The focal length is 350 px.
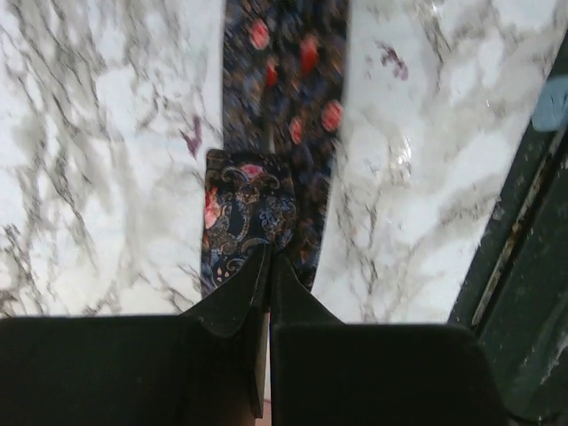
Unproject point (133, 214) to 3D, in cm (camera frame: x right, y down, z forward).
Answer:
(-11.4, -0.2, 25.8)

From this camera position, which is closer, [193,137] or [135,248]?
[193,137]

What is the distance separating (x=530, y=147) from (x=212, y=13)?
214 millimetres

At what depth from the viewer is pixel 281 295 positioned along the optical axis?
91mm

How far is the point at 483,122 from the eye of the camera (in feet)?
0.705

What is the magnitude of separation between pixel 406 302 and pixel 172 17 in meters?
0.255

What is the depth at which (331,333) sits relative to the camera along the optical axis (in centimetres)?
3.3

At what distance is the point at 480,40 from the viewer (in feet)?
0.648

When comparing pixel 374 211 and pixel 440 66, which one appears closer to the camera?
pixel 440 66

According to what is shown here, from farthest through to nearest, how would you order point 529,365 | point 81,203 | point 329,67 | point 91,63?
point 529,365 > point 81,203 > point 91,63 > point 329,67

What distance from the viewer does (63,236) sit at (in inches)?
10.65

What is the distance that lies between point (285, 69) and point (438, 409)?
19.6cm

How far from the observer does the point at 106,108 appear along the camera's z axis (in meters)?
0.229

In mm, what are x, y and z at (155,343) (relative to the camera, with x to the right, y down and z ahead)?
(-12, 12, 33)

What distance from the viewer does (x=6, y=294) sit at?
0.979ft

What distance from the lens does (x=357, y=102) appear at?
0.216 m

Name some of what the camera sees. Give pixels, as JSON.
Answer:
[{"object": "tie", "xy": [250, 200]}]

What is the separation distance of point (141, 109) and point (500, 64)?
0.731ft
